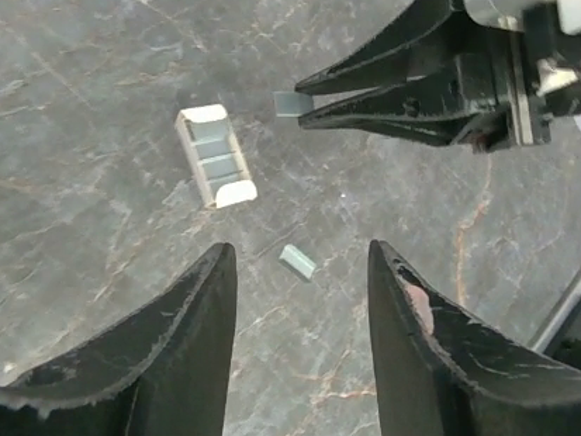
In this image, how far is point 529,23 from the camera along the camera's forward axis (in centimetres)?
17.0

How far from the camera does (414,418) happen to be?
0.084 metres

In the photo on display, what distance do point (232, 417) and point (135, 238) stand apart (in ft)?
0.369

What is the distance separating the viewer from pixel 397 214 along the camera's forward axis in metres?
0.467

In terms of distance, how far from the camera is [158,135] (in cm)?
36.4

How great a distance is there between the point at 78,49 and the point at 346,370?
0.842 feet

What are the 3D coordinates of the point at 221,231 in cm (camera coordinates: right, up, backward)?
(-4.1, -0.8, -37.2)

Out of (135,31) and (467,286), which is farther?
(467,286)

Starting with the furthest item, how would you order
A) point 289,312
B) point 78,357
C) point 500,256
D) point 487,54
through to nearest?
point 500,256 → point 289,312 → point 487,54 → point 78,357

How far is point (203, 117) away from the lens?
368 mm

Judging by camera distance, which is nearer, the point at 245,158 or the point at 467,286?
the point at 245,158

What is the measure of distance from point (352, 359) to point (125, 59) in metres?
0.238

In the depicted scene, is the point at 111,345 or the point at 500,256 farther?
the point at 500,256

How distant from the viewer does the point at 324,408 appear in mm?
380

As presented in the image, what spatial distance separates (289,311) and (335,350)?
0.042m

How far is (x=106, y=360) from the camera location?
82 mm

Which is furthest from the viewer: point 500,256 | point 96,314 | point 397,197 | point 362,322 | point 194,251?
point 500,256

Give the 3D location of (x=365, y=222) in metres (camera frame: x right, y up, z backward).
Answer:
(0.055, -0.003, -0.445)

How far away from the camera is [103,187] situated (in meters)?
0.336

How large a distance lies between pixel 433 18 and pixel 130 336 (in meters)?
0.194

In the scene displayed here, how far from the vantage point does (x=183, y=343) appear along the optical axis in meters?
0.087

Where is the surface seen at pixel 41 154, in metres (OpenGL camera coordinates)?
(-0.130, 0.034, -0.321)
